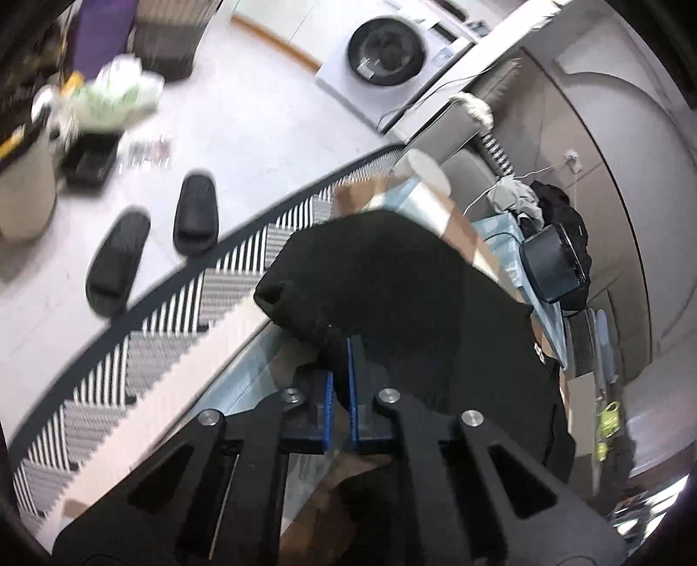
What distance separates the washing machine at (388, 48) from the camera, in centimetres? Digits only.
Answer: 138.8
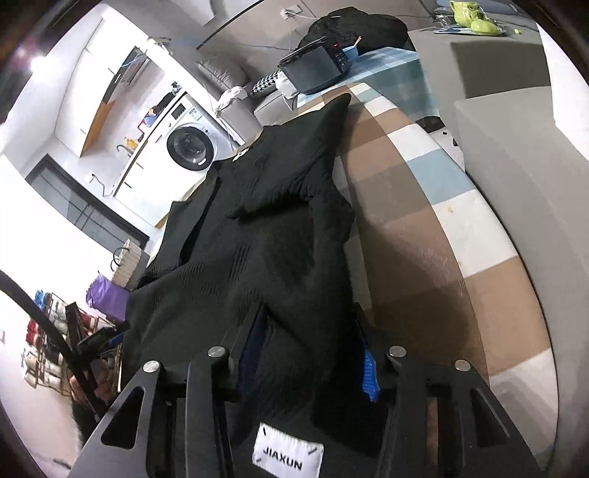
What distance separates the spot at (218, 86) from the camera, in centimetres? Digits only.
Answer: 166.1
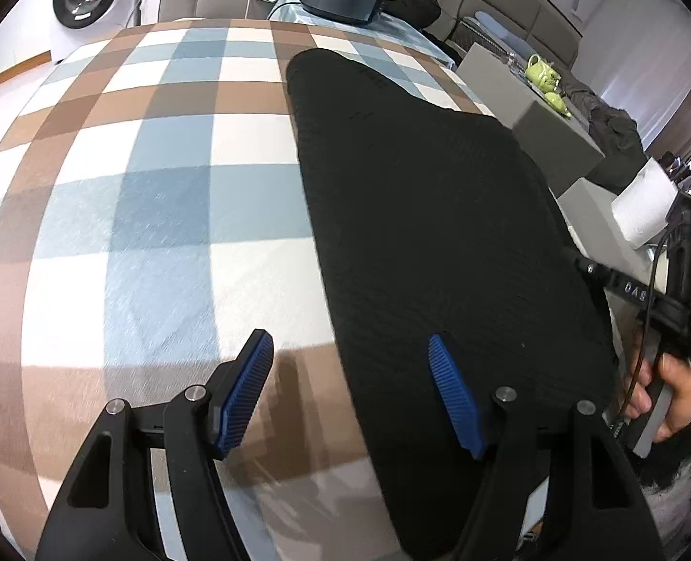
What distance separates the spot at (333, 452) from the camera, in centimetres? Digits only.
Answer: 14.3
